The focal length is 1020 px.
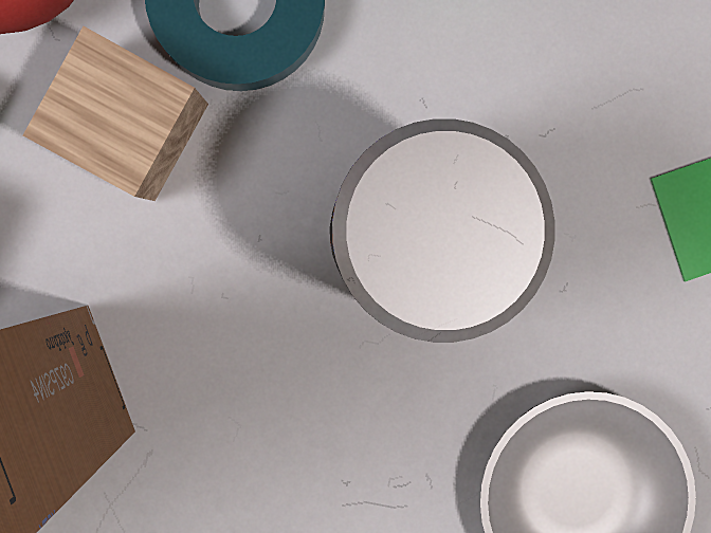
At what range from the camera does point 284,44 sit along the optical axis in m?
0.395

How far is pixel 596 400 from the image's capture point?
40.2 cm

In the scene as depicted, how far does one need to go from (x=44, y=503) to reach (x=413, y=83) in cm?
22.1

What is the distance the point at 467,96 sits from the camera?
0.417 meters

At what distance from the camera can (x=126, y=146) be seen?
14.52 inches

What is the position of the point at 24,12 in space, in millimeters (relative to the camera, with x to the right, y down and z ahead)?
(-117, -90, 366)

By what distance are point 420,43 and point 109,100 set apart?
5.04 inches

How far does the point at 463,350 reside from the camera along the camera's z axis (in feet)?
1.377

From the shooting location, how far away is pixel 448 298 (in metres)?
0.296

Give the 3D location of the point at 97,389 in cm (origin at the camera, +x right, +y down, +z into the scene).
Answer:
(-9.6, 4.6, 38.3)

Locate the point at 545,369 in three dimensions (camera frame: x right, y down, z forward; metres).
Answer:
(0.079, 0.043, 0.421)

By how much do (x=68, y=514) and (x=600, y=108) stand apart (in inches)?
10.75

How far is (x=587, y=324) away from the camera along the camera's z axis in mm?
421

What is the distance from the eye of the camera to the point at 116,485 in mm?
417

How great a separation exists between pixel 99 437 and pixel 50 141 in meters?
0.107

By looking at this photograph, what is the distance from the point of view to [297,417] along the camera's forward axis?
1.372 ft
